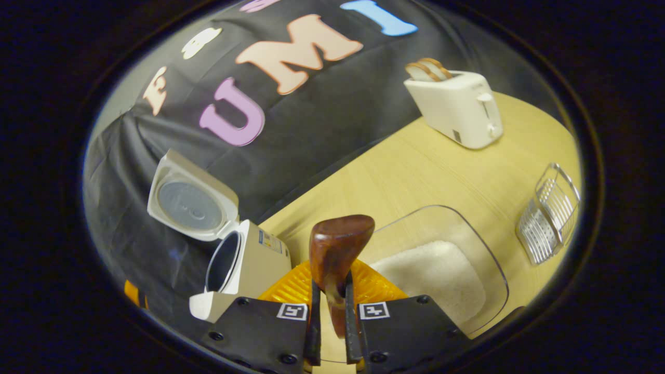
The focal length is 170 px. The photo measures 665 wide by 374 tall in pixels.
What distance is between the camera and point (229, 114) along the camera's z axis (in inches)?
20.01

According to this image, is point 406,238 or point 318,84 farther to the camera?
point 318,84

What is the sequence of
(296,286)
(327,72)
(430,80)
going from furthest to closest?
1. (327,72)
2. (430,80)
3. (296,286)

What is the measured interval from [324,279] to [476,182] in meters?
0.314

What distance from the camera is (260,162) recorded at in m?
0.652

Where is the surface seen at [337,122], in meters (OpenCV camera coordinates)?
(0.016, -0.288, 0.580)

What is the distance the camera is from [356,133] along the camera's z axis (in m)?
0.614

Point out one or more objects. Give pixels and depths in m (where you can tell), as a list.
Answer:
- toaster (457,106): 0.195 m
- open cooker (244,259): 0.228 m
- wooden spoon (337,249): 0.074 m
- wire holder (548,213)

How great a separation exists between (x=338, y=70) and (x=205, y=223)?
2.193 ft

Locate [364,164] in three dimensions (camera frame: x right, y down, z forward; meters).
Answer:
(0.099, -0.094, 0.516)

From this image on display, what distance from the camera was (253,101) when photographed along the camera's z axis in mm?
484

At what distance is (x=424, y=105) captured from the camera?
1.054ft

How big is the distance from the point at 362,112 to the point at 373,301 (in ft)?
2.098

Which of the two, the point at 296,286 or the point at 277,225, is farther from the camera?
the point at 277,225

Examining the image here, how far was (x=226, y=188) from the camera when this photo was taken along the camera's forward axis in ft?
0.910

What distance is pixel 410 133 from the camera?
18.36 inches

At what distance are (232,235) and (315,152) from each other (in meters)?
0.474

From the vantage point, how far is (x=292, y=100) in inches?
19.84
